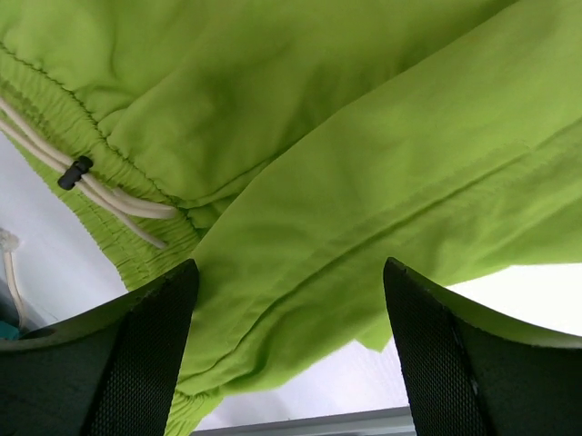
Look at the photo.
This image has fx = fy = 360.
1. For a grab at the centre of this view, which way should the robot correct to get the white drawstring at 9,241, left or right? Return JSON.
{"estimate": "left"}
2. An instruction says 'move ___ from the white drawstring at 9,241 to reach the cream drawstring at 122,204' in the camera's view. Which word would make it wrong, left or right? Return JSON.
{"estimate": "left"}
